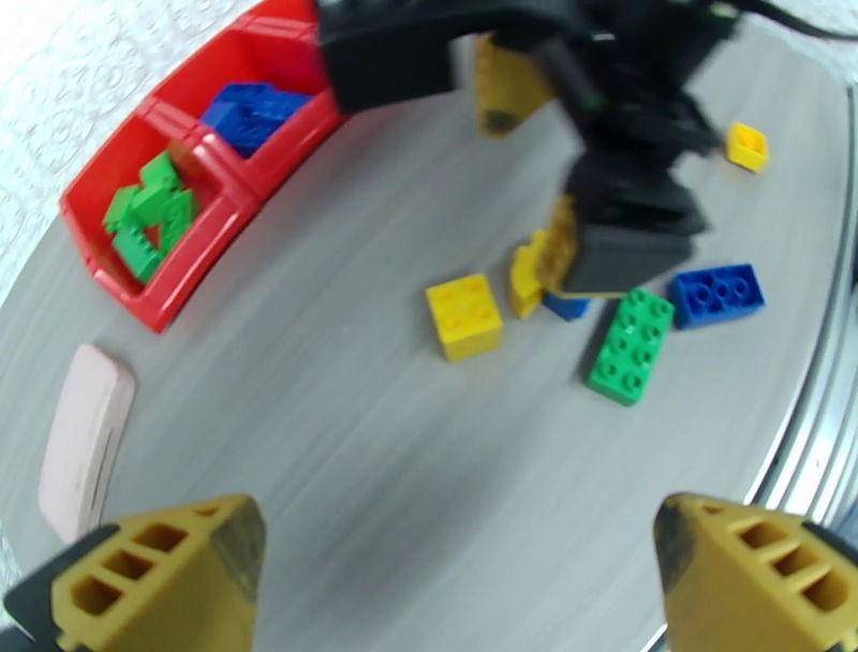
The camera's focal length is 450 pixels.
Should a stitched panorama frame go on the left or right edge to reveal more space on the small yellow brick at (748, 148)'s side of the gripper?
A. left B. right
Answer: B.
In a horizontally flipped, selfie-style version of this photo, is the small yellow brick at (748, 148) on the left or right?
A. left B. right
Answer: A.
